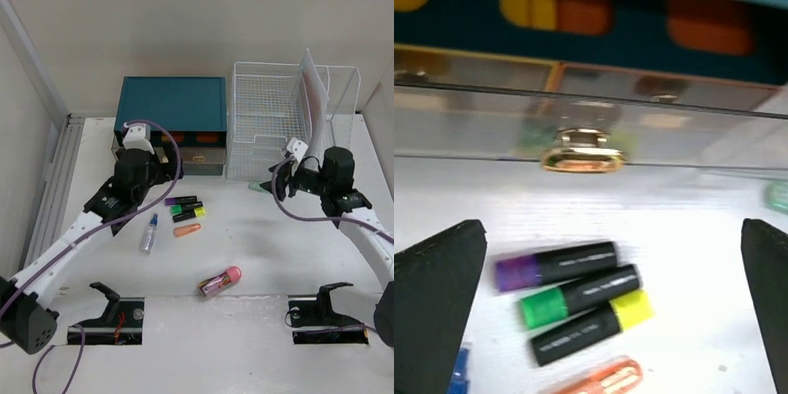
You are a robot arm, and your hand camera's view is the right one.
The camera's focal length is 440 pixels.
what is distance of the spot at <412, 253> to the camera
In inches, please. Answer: ~4.5in
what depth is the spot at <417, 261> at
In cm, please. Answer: ~10.7cm
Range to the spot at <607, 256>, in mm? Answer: ~387mm
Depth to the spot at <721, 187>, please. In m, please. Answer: ~0.450m
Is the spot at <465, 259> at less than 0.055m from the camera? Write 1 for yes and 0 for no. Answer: 0
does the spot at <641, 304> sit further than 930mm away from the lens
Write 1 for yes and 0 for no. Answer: 0
